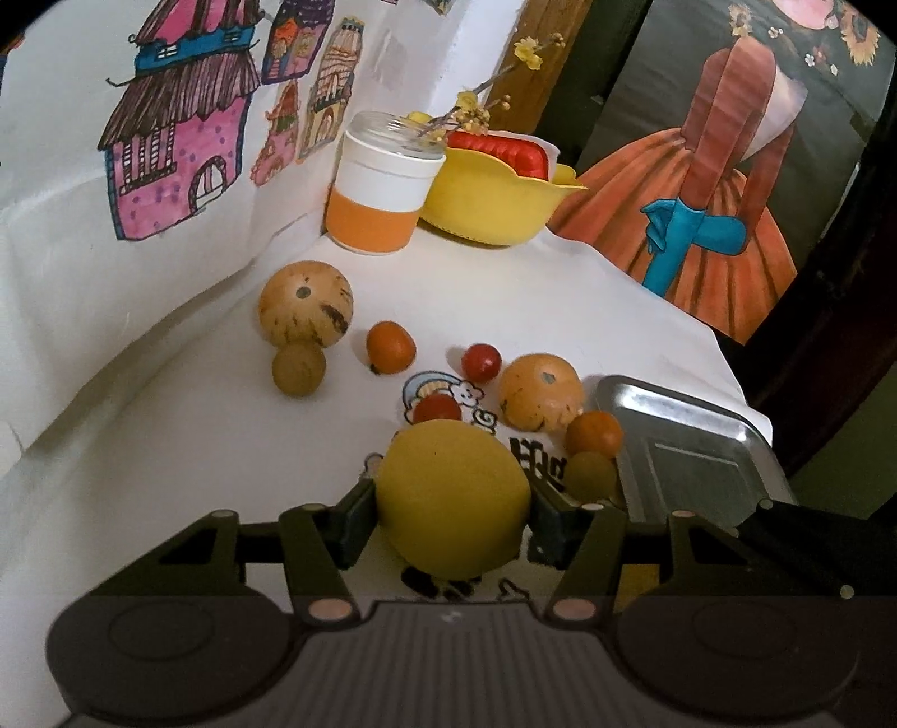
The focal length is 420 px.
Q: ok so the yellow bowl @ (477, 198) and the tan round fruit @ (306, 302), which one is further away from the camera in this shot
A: the yellow bowl
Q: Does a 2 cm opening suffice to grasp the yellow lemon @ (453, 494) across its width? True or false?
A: false
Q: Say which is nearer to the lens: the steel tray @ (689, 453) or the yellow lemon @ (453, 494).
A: the yellow lemon
